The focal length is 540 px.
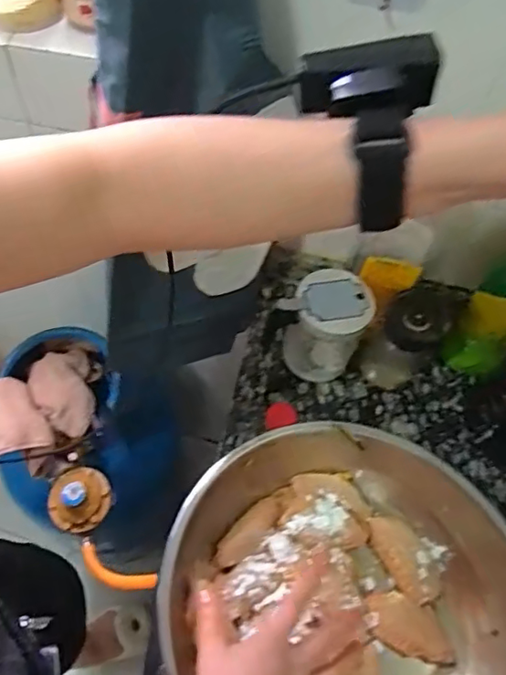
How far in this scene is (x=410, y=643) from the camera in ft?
1.778

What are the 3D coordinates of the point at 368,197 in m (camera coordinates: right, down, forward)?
(0.057, -0.073, 0.283)

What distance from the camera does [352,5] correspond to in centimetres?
41.3

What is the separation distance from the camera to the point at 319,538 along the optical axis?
56.0cm

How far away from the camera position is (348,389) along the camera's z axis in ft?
2.189

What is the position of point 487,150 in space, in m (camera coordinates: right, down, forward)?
(0.102, -0.085, 0.252)

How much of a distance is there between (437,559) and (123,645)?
33.12 inches

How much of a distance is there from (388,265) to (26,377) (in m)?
0.538

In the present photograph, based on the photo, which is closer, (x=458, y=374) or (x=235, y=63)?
(x=235, y=63)

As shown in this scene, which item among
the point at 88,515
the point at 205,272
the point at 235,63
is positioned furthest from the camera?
the point at 88,515

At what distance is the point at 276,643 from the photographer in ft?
1.457

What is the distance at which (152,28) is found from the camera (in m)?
0.358

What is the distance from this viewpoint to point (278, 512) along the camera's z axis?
1.881 feet

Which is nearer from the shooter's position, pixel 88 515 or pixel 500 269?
pixel 500 269

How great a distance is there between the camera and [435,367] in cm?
69.3

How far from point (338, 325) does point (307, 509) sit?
0.603 ft

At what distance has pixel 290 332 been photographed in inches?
26.29

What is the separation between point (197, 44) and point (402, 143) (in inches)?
8.18

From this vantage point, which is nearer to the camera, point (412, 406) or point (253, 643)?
point (253, 643)

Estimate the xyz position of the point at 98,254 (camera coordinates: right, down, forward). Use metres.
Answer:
(-0.089, -0.048, 0.293)

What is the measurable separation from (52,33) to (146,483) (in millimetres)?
689

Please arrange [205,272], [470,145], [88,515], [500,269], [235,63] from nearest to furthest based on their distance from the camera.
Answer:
[470,145], [235,63], [500,269], [205,272], [88,515]

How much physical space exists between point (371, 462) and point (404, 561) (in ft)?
0.317
